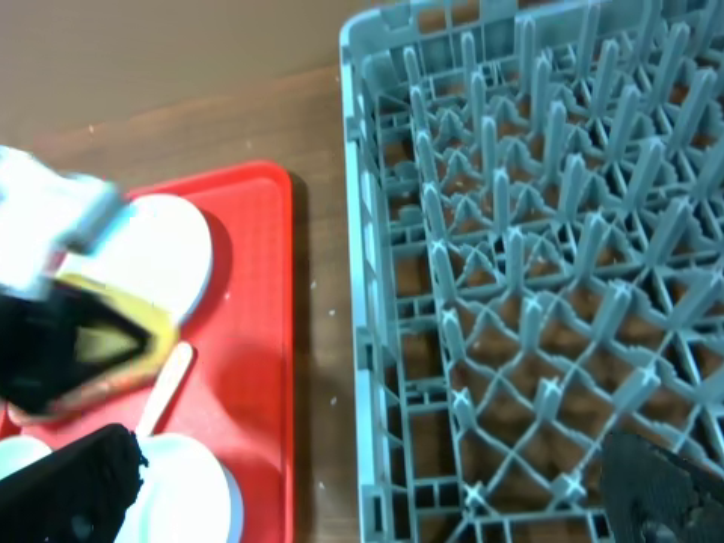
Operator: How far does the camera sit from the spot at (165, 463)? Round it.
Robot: around 38 centimetres
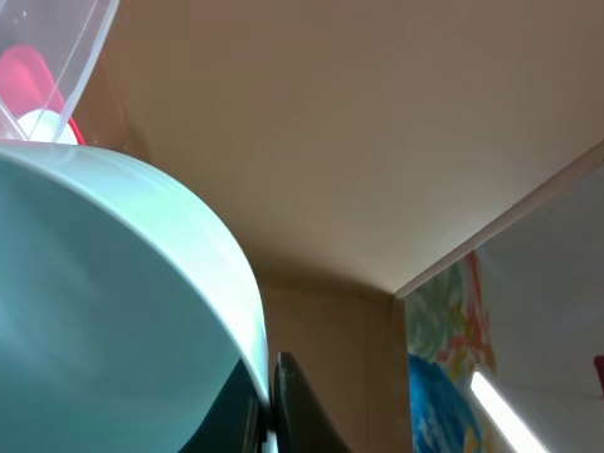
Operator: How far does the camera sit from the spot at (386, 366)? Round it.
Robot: around 118 centimetres
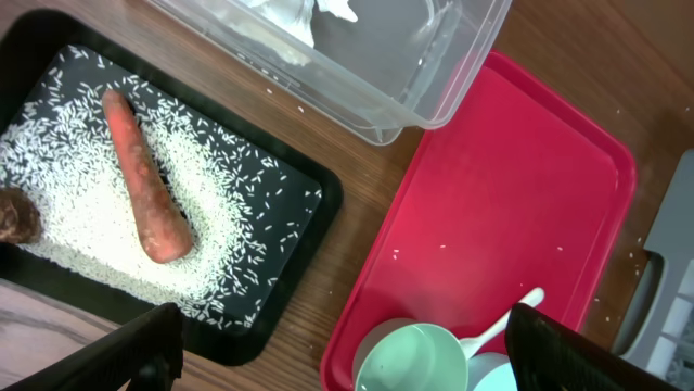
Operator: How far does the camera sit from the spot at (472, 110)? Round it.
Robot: around 39 centimetres
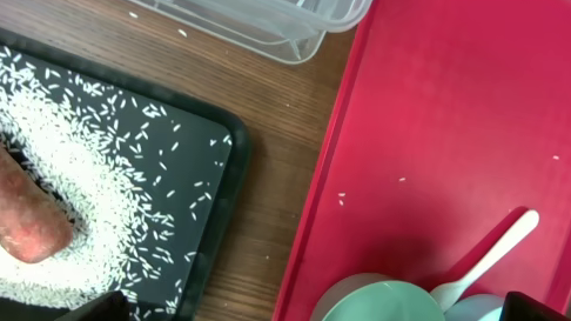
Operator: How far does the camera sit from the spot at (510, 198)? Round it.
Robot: around 35 centimetres
